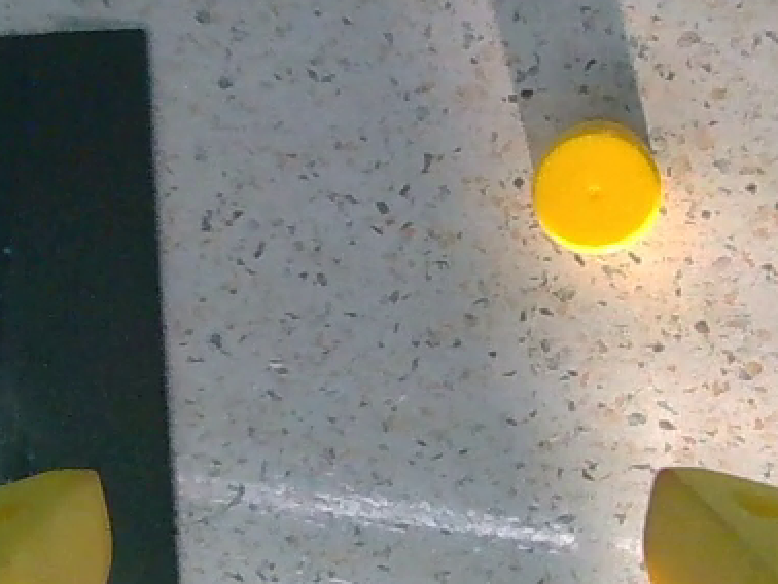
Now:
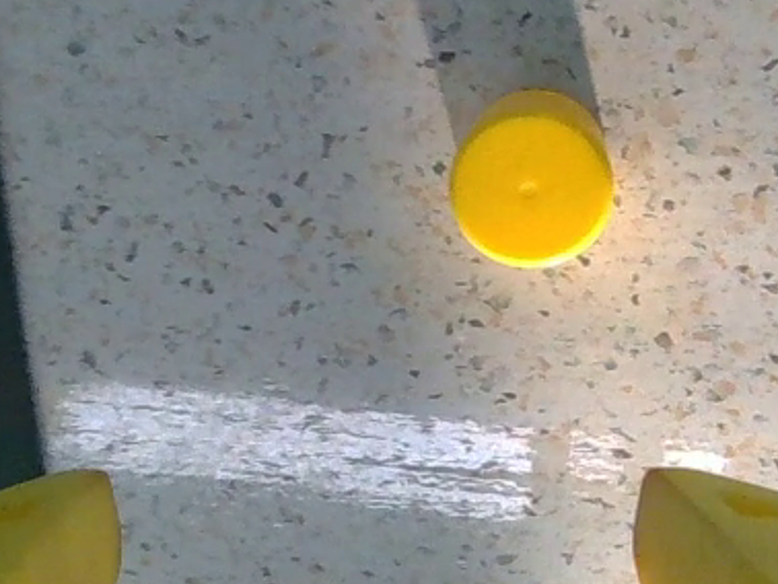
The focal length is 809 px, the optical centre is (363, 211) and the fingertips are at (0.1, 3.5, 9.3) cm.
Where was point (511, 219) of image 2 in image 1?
[580, 211]
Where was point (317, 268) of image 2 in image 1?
[415, 264]
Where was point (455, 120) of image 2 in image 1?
[532, 143]
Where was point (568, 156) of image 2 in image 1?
[626, 166]
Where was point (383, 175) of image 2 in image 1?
[472, 188]
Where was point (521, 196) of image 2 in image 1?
[588, 195]
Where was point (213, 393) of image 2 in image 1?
[320, 371]
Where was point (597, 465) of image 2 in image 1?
[646, 435]
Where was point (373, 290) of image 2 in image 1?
[460, 283]
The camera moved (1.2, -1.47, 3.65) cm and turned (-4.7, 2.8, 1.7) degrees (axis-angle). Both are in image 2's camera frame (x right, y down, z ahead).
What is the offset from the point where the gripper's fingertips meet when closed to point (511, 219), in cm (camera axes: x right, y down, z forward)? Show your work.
In image 1: (580, 211)
Lens distortion: small
Without the rotation = (580, 211) rotated by (4.7, -2.8, -1.7) degrees = (538, 139)
Disparity in y = 139 - 219 = -80 px
Pixels from centre = 139 - 211 = -72 px
Depth = (focal length × move down - pixels from centre × move ahead) / disparity = (809 × (-1.47) - (-72) × 3.65) / (-80) = (-1189.23 - (-262.8)) / (-80) = -926.43 / (-80) = 11.6 cm
Right of the camera = (x - centre x) × depth / focal length = (511 - 363) × 11.6 / 809 = 2.1 cm
Down from the camera = (y - centre y) × depth / focal length = (219 - 211) × 11.6 / 809 = 0.1 cm
Offset = (right, down, depth) - fingertips = (2.1, 0.1, 11.6) - (0.1, 3.5, 9.3) = (2.0, -3.4, 2.3) cm
Would the fingertips close on that exact spot? no
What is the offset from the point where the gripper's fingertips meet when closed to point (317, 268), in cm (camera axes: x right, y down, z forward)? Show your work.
In image 1: (415, 264)
Lens distortion: small
Without the rotation = (415, 264) rotated by (4.7, -2.8, -1.7) degrees = (376, 197)
Disparity in y = 197 - 268 = -71 px
Pixels from centre = 197 - 211 = -14 px
Depth = (focal length × move down - pixels from centre × move ahead) / disparity = (809 × (-1.47) - (-14) × 3.65) / (-71) = (-1189.23 - (-51.1)) / (-71) = -1138.13 / (-71) = 16.0 cm
Right of the camera = (x - centre x) × depth / focal length = (317 - 363) × 16.0 / 809 = -0.9 cm
Down from the camera = (y - centre y) × depth / focal length = (268 - 211) × 16.0 / 809 = 1.1 cm
Offset = (right, down, depth) - fingertips = (-0.9, 1.1, 16.0) - (0.1, 3.5, 9.3) = (-1.0, -2.4, 6.7) cm
Would the fingertips close on that exact spot? no
